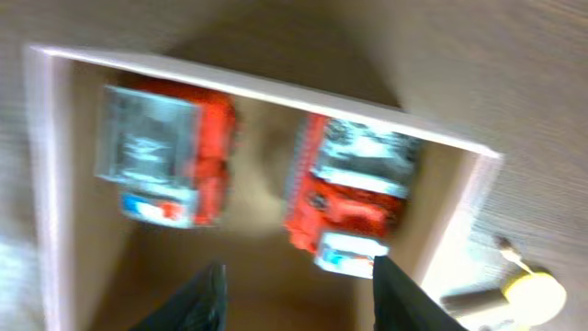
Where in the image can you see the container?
[275, 90]

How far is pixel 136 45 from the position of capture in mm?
204

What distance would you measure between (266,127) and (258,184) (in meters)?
0.05

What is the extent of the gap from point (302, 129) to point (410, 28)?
10.1cm

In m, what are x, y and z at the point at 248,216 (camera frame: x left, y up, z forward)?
(0.035, -0.043, 0.246)

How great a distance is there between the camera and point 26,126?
0.723ft

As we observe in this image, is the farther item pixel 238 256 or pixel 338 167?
pixel 238 256

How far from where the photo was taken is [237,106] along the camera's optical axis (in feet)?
0.71

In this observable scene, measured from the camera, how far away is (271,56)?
0.21 meters

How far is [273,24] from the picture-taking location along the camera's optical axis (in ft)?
0.66

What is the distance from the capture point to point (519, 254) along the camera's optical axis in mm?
265

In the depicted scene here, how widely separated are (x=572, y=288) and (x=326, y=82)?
0.991ft

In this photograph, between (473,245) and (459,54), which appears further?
(473,245)

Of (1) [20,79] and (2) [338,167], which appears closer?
(2) [338,167]

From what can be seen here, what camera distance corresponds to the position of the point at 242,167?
0.763ft

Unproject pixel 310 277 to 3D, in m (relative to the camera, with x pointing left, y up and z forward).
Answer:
(-0.017, -0.100, 0.264)

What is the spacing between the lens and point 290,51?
0.21 metres

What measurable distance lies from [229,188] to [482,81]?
20.6 cm
